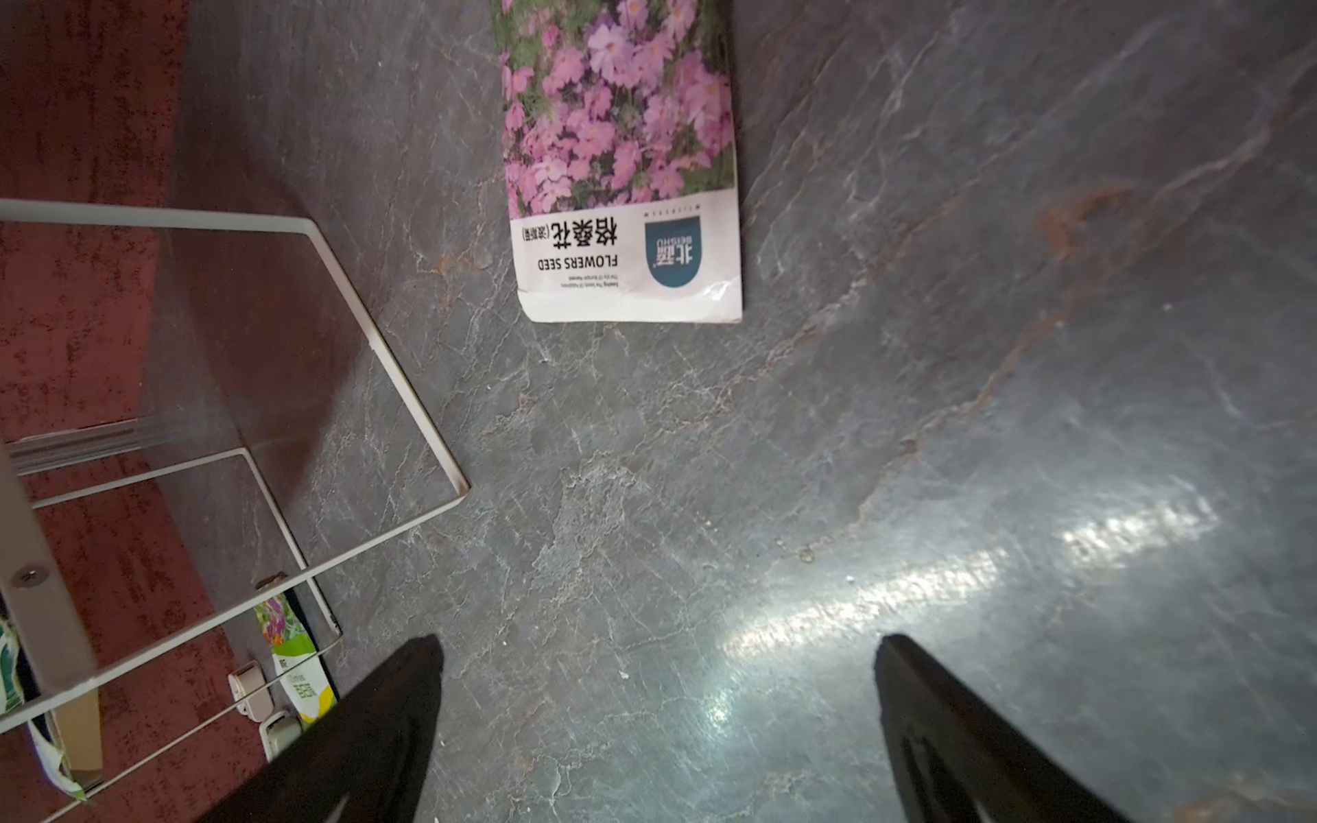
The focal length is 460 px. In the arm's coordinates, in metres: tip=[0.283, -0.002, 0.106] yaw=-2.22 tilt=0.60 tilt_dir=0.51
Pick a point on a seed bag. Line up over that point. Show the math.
Seed bag: at (619, 149)
Where the gripper would land: (791, 493)
Offset right in the picture ≈ -0.070 m
Offset up in the picture ≈ 0.117 m
Picture right, in the arm's axes = (cos(yaw), sin(yaw)) = (cos(-2.22), sin(-2.22)) = (-0.605, -0.797)
Picture up, in the arm's axes = (-sin(yaw), cos(yaw)) = (0.797, -0.605)
Move = offset right · picture right + offset up · picture up = -0.070 · (-0.605, -0.797) + 0.117 · (0.797, -0.605) = (0.136, -0.015) m
Goal = tip + move = (0.283, -0.002) + (0.136, -0.015) = (0.419, -0.017) m
Distance to move = √(0.136² + (-0.015)²) = 0.137 m
Lined up before moving (within 0.02 m)? 0.137 ≥ 0.02, so no
